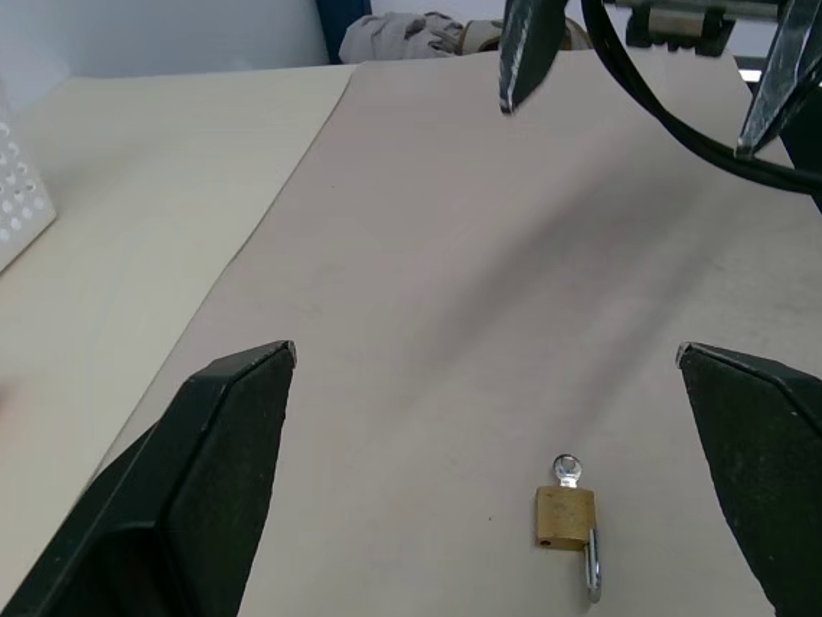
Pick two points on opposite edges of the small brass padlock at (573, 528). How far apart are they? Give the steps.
True size ≈ 2.3 cm
Edges: (537, 531), (596, 527)
Size in the image = √((596 - 537)² + (531 - 527)²) = 59 px
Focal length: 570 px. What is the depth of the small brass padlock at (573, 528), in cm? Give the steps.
Depth = focal length × true size / size in the image = 570 × 2.3 / 59 = 22.2 cm
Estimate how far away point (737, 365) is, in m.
0.086
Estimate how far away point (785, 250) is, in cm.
33.1
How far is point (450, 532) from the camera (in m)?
0.229
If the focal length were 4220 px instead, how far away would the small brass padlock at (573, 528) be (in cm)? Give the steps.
Depth = focal length × true size / size in the image = 4220 × 2.3 / 59 = 164.5 cm
